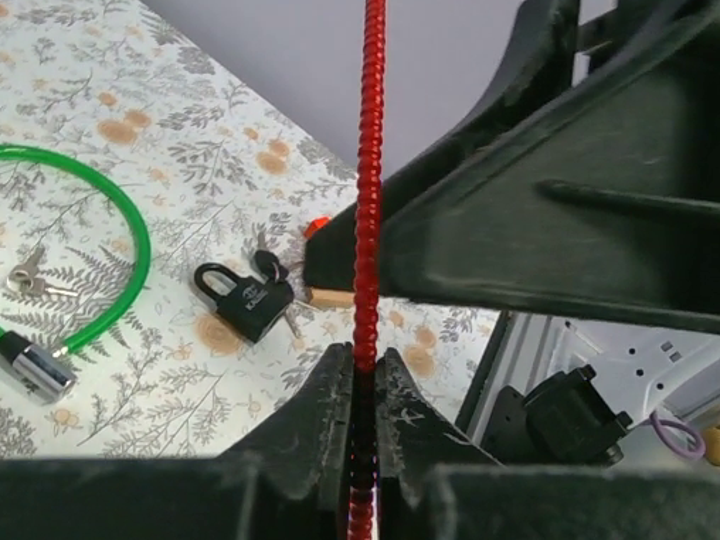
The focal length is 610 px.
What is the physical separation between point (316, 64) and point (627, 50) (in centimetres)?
75.3

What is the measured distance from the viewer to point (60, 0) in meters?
0.761

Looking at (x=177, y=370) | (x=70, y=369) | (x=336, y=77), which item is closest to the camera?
(x=70, y=369)

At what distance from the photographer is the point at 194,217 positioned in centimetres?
62.9

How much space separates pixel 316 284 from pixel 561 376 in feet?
1.417

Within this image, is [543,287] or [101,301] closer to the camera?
[543,287]

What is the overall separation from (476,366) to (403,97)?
1.184 ft

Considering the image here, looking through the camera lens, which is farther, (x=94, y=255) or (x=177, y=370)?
(x=94, y=255)

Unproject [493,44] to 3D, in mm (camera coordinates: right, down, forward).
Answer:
(160, -269, 728)

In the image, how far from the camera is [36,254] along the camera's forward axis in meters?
0.508

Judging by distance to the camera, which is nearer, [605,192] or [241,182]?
[605,192]

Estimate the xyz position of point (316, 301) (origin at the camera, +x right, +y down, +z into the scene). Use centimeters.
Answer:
(-4.4, 3.2, 62.8)

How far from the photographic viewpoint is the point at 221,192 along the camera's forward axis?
67.8 cm

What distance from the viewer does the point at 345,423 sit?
3.77 inches

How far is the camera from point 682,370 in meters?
0.482

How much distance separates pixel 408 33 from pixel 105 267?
46.5 centimetres

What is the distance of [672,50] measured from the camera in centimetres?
11.5

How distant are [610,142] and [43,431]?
0.425 metres

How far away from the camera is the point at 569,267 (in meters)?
0.116

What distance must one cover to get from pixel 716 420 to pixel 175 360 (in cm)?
72.8

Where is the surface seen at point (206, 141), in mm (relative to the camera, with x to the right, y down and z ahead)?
(-181, -151, 723)

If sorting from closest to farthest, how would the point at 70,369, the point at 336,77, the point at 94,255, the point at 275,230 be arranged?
the point at 70,369 → the point at 94,255 → the point at 275,230 → the point at 336,77

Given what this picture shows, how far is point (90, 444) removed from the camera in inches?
16.88
